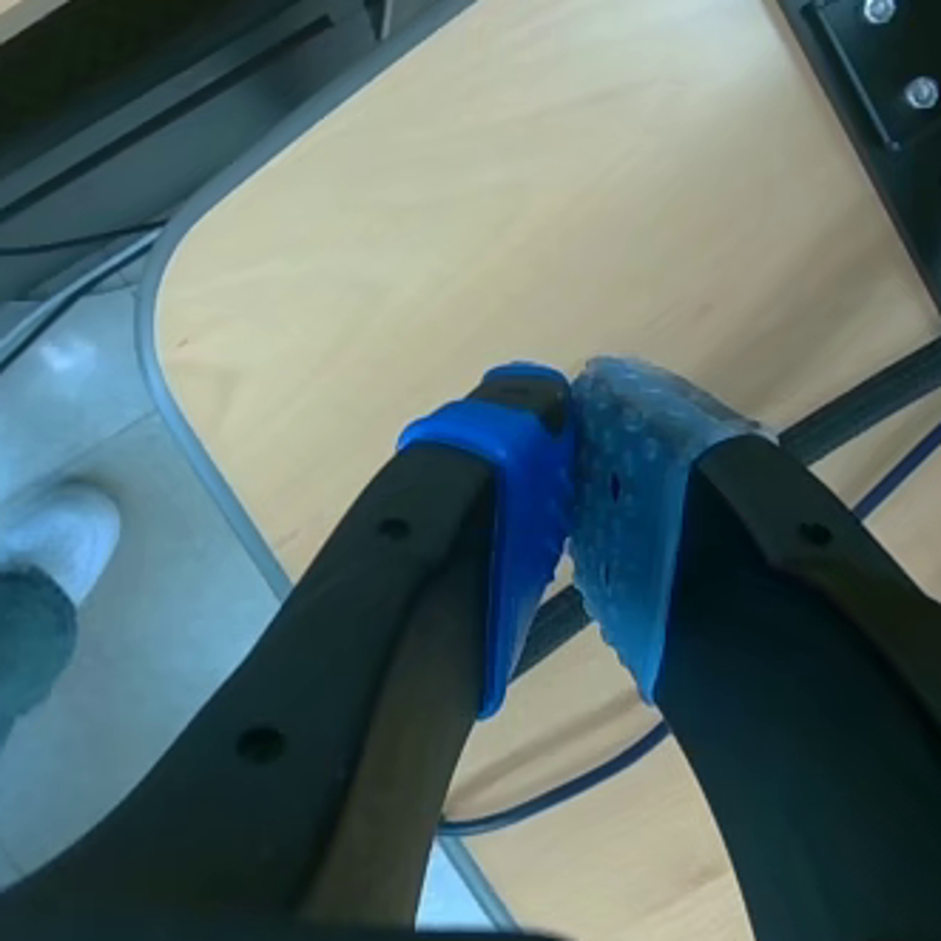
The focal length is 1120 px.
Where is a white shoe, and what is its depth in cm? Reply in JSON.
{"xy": [66, 533], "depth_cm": 108.1}
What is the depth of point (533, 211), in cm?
36.5
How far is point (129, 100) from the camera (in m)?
0.543
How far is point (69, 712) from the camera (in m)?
1.188
